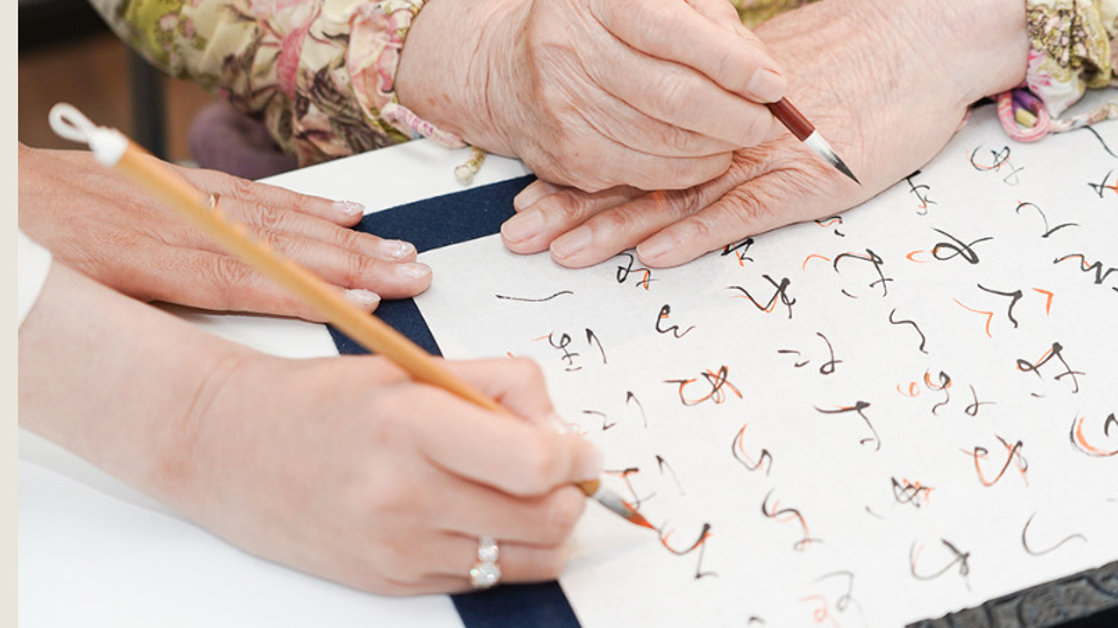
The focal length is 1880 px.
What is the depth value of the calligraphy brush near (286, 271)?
51.9 centimeters
